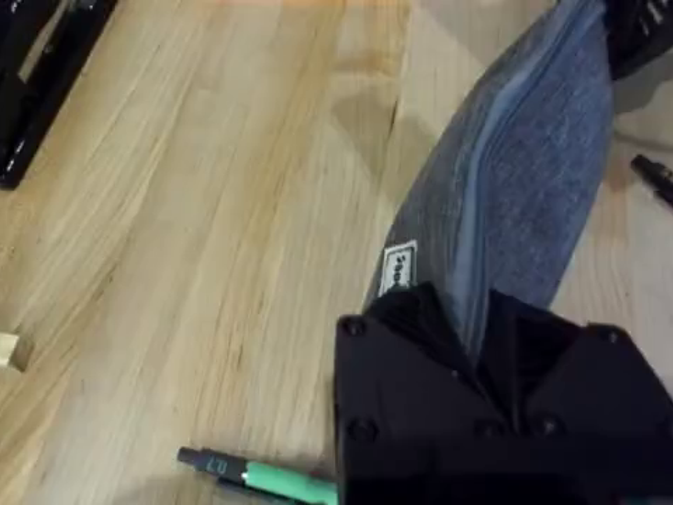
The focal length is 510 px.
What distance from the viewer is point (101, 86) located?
34.4 cm

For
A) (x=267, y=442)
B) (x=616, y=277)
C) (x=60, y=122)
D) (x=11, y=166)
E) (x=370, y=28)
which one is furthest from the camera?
(x=370, y=28)

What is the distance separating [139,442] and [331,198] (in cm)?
16.3

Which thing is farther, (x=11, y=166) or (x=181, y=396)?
(x=11, y=166)

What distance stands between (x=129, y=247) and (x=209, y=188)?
0.187 feet

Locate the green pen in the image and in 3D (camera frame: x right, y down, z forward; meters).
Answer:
(260, 474), at (-0.034, 0.098, 0.223)

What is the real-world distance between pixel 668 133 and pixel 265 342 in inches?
10.51

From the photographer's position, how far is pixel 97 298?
274 millimetres

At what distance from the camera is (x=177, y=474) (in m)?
0.233

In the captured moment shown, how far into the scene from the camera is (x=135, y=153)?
0.317 meters

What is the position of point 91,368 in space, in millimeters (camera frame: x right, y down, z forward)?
(-125, 59, 256)

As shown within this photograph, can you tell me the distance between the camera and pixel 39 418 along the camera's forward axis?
0.246m

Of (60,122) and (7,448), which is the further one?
(60,122)

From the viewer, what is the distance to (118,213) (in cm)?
29.8

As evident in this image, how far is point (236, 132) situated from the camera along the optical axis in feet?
1.056

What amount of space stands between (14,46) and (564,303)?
347 millimetres

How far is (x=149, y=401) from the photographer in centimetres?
24.8

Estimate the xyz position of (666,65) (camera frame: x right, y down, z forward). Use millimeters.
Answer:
(213, -121, 336)
